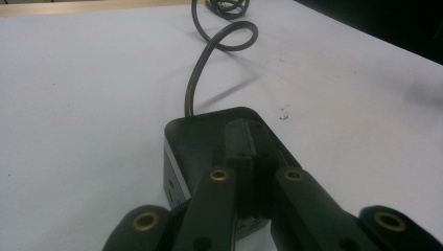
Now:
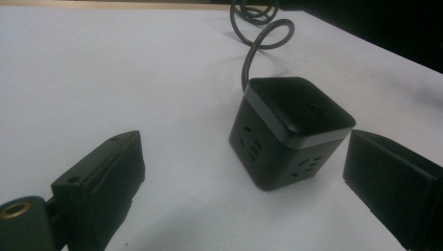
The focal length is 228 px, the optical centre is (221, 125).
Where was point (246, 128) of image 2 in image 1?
[169, 181]
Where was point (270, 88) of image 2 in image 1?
[191, 134]
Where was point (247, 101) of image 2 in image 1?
[165, 151]
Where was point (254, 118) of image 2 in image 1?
[173, 175]
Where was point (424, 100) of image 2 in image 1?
[415, 98]
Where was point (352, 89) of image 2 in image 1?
[332, 92]
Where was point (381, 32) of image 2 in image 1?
[372, 16]
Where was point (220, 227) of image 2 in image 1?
out of view
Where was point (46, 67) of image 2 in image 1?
out of view
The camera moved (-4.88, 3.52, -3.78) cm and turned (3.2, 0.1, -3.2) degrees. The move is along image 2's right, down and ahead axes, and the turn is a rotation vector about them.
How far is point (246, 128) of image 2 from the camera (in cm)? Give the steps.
Same point in image 1: (169, 181)
Lens distortion: small
With the camera's turn undone = (169, 181) rotated by (-3.2, -0.1, 3.2) degrees = (164, 192)
Parallax in x = 164 - 246 = -82 px
Pixels from centre = 164 - 221 = -57 px
Depth = (focal length × move right - pixels from centre × move ahead) / parallax = (228 × (-4.88) - (-57) × (-3.78)) / (-82) = (-1112.64 - 215.46) / (-82) = -1328.1 / (-82) = 16.2 cm
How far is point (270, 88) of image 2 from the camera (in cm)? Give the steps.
Same point in image 1: (191, 134)
Lens distortion: small
With the camera's turn undone = (191, 134) rotated by (-3.2, -0.1, 3.2) degrees = (190, 145)
Parallax in x = 190 - 270 = -80 px
Pixels from centre = 190 - 221 = -31 px
Depth = (focal length × move right - pixels from centre × move ahead) / parallax = (228 × (-4.88) - (-31) × (-3.78)) / (-80) = (-1112.64 - 117.18) / (-80) = -1229.82 / (-80) = 15.4 cm
